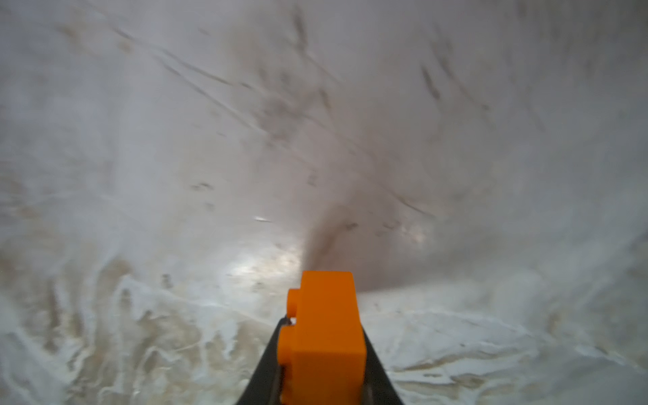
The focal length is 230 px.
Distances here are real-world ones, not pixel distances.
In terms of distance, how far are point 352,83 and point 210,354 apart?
0.157 metres

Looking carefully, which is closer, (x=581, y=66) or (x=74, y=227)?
(x=581, y=66)

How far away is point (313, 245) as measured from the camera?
0.339 ft

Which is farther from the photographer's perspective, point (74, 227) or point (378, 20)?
point (74, 227)

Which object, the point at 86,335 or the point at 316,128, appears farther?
the point at 86,335

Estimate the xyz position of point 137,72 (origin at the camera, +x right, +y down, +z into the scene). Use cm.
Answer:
(-7.1, -4.7, 8.9)

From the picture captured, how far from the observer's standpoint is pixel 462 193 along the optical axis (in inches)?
3.46

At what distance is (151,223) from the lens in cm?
11.1

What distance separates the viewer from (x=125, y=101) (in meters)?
0.093

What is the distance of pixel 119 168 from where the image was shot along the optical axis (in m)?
0.104

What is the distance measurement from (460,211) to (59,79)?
0.564 ft

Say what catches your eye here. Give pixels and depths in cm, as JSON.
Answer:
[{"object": "small orange plastic brick", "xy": [326, 326], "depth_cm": 6.8}]

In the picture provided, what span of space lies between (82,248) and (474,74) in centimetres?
19.6

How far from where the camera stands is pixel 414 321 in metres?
0.109

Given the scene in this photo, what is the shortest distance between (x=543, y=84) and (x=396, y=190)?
5.6 centimetres

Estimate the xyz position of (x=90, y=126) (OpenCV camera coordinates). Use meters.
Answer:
(-0.100, -0.030, 0.099)

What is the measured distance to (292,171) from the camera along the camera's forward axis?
94 mm

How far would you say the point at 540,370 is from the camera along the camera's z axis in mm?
109
